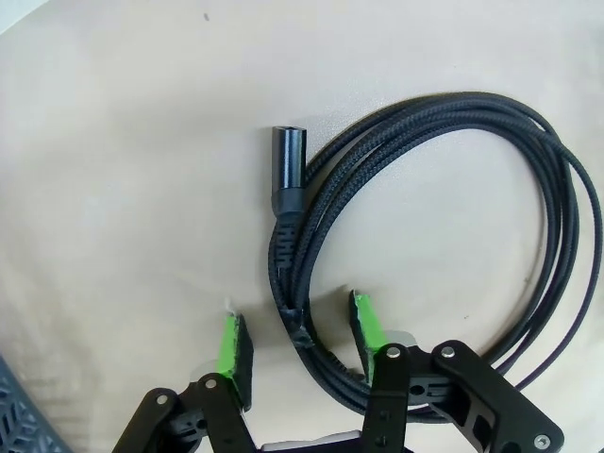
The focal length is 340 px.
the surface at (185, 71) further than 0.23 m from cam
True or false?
false
